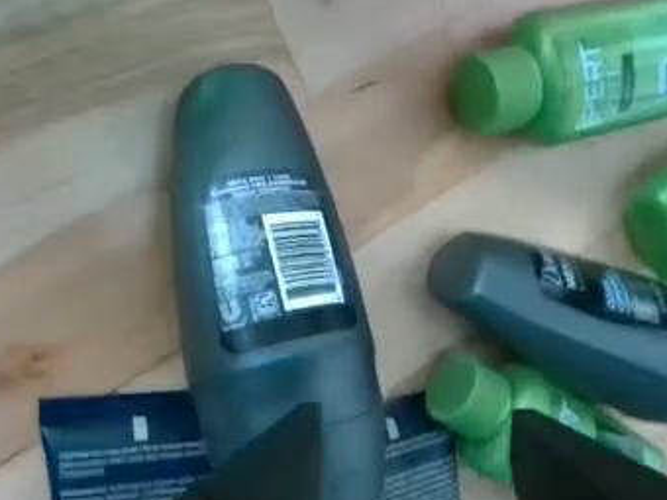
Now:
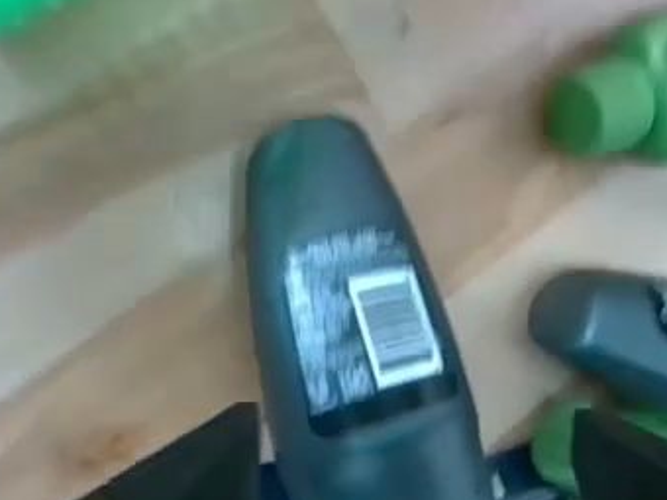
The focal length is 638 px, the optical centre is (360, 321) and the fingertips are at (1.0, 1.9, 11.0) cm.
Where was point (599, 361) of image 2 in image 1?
[484, 311]
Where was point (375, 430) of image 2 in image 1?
[280, 349]
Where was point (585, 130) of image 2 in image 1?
[483, 108]
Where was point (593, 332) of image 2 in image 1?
[481, 285]
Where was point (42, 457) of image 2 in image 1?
out of view
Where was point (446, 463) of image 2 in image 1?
[343, 384]
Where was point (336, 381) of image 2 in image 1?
[246, 302]
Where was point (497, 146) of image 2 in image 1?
[405, 116]
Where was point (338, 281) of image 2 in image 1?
[254, 214]
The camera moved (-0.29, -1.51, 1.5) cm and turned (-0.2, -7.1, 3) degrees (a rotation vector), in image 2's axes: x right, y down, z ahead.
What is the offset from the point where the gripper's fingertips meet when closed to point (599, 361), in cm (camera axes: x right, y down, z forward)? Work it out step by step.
Match in image 1: (484, 311)
Lens distortion: small
Without the rotation = (484, 311) rotated by (0.2, 7.1, -3) degrees = (568, 300)
Parallax in y = 300 - 361 = -61 px
Pixels from centre = 300 - 321 = -21 px
Depth = (focal length * move down - pixels from centre * move ahead) / parallax = (638 * (-1.51) - (-21) * 1.5) / (-61) = (-963.38 - (-31.5)) / (-61) = -931.88 / (-61) = 15.3 cm
Right of the camera = (x - centre x) * depth / focal length = (599 - 360) * 15.3 / 638 = 5.7 cm
Down from the camera = (y - centre y) * depth / focal length = (361 - 321) * 15.3 / 638 = 1.0 cm
Offset = (right, down, depth) - fingertips = (5.7, 1.0, 15.3) - (1.0, 1.9, 11.0) = (4.7, -0.9, 4.3) cm
Between the fingers? no
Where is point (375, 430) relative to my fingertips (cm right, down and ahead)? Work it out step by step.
Match in image 1: (280, 349)
Lens distortion: small
Without the rotation = (280, 349) rotated by (0.2, 7.1, -3) degrees = (361, 349)
Parallax in y = 349 - 430 = -81 px
Pixels from centre = 349 - 321 = 28 px
Depth = (focal length * move down - pixels from centre * move ahead) / parallax = (638 * (-1.51) - 28 * 1.5) / (-81) = (-963.38 - 42) / (-81) = -1005.38 / (-81) = 12.4 cm
Right of the camera = (x - centre x) * depth / focal length = (375 - 360) * 12.4 / 638 = 0.3 cm
Down from the camera = (y - centre y) * depth / focal length = (430 - 321) * 12.4 / 638 = 2.1 cm
Offset = (right, down, depth) - fingertips = (0.3, 2.1, 12.4) - (1.0, 1.9, 11.0) = (-0.7, 0.2, 1.4) cm
Between the fingers? maybe
